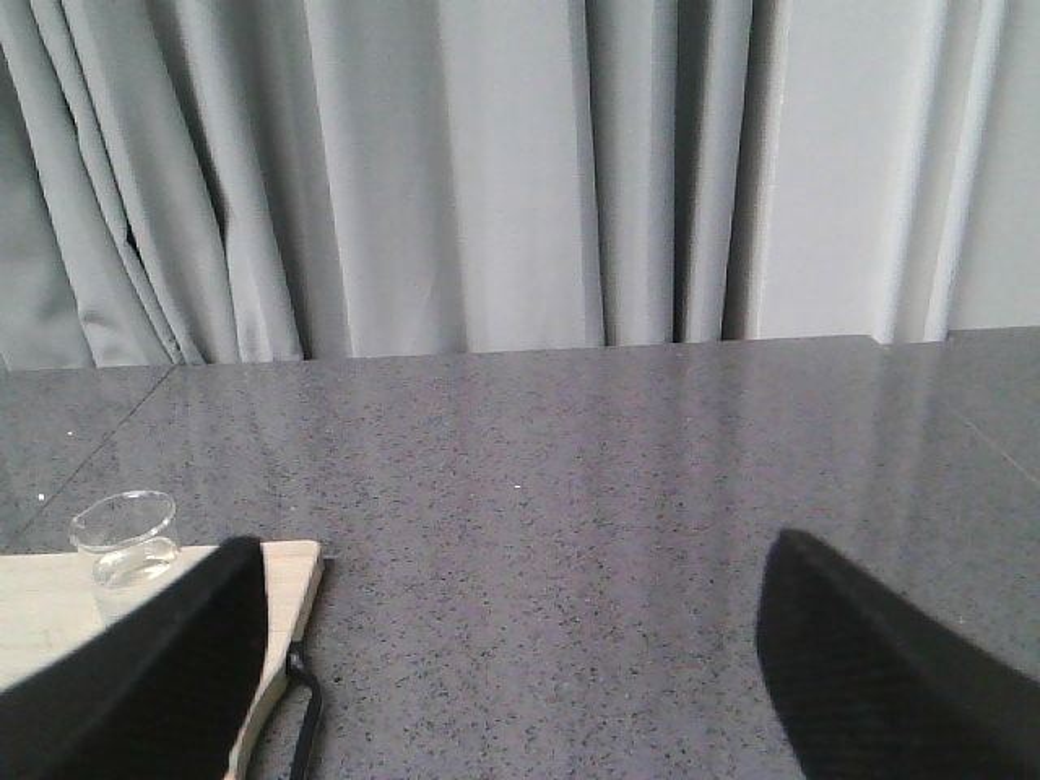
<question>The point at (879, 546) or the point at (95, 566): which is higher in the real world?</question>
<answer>The point at (95, 566).</answer>
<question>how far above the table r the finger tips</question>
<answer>22.5 centimetres.</answer>
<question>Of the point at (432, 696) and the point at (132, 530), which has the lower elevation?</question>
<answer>The point at (432, 696).</answer>
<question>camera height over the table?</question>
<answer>30.3 centimetres.</answer>
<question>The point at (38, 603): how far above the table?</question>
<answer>1.7 centimetres.</answer>
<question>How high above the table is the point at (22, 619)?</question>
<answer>1.8 centimetres.</answer>
